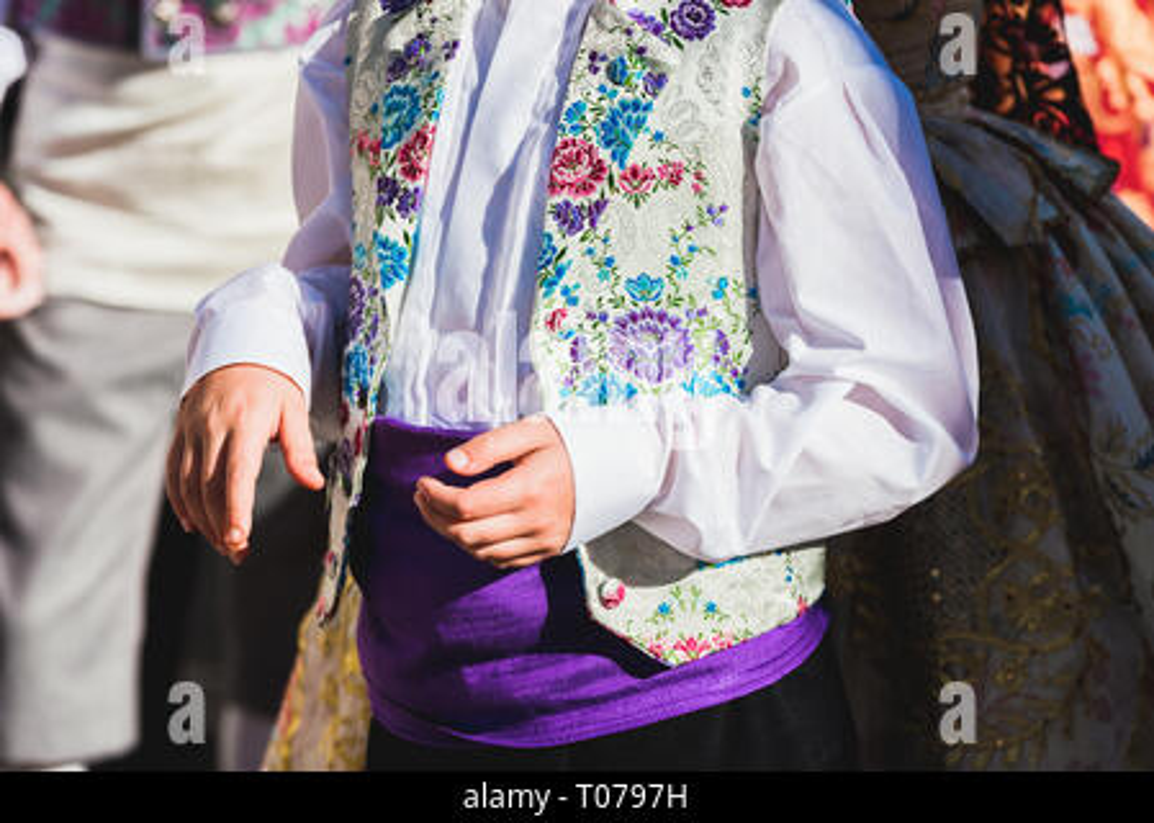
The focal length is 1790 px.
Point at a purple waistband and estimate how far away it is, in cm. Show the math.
Position in the image: (512, 631)
Edges: (353, 564), (749, 693)
Size in the image = √((749 − 353)² + (693 − 564)²) = 416 px
Actual size ≈ 26.8 cm
Distance = focal length × actual size ÷ size in the image = 1790 × 26.8 ÷ 416 = 115.3 cm
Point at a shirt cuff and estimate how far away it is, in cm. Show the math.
Position in the image: (610, 466)
Edges: (605, 533), (612, 407)
Size in the image = √((612 − 605)² + (533 − 407)²) = 126 px
Actual size ≈ 7.6 cm
Distance = focal length × actual size ÷ size in the image = 1790 × 7.6 ÷ 126 = 108.0 cm
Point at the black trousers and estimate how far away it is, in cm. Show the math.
Position in the image: (682, 741)
Edges: (368, 767), (846, 716)
Size in the image = √((846 − 368)² + (767 − 716)²) = 481 px
Actual size ≈ 31.8 cm
Distance = focal length × actual size ÷ size in the image = 1790 × 31.8 ÷ 481 = 118.3 cm
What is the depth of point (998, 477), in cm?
126.8
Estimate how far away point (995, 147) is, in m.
1.280
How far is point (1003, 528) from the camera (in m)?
1.266
